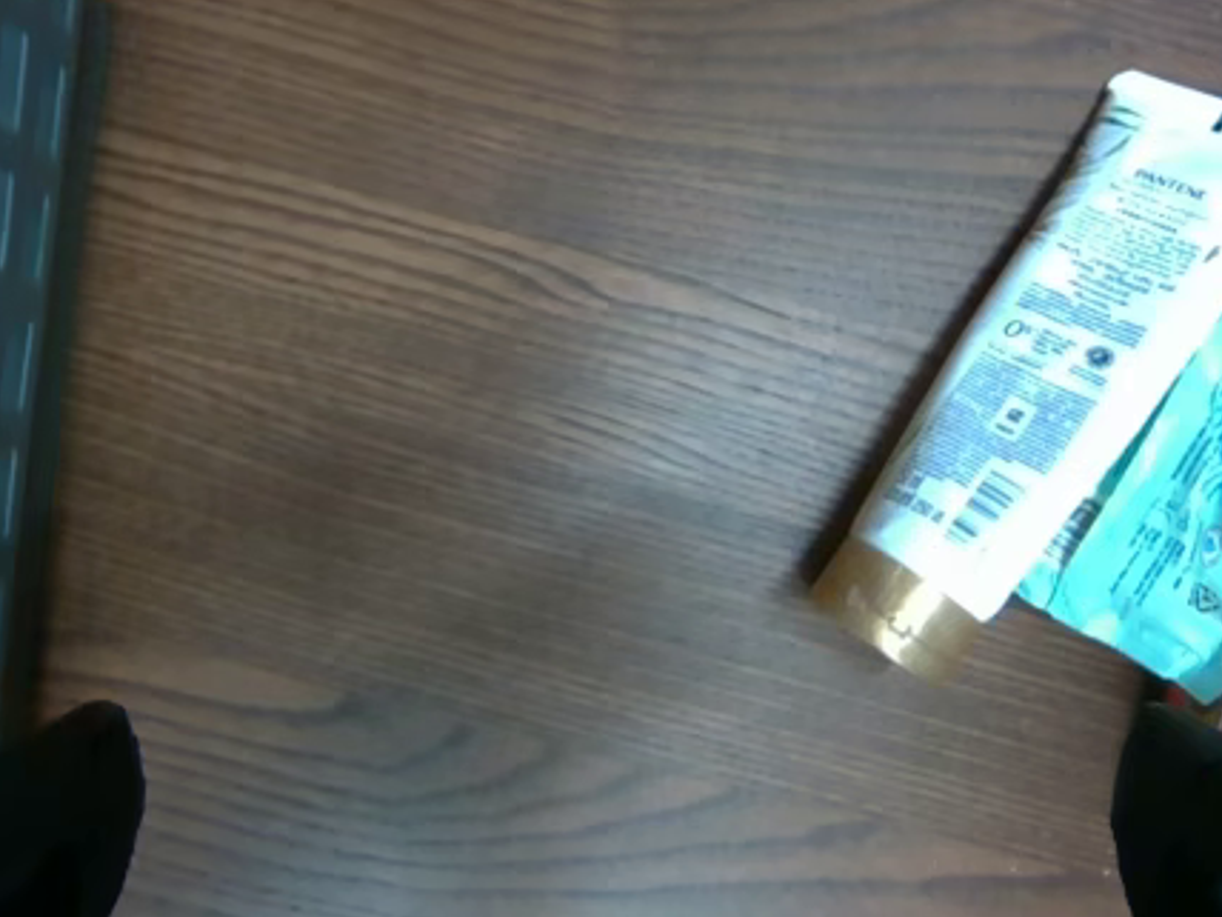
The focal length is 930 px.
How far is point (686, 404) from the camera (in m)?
0.314
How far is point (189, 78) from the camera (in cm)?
30.7
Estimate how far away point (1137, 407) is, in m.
0.272
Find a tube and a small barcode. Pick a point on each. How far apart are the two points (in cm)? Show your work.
Tube: at (1200, 178), depth ≈ 28.8 cm
Small barcode: at (997, 492), depth ≈ 27.2 cm
Gap across the image ≈ 12.0 cm
Depth gap = 28.8 - 27.2 = 1.6 cm
Straight-line distance = sqrt(gap across the image^2 + depth gap^2) = sqrt(12.0^2 + 1.6^2) = 12.1 cm
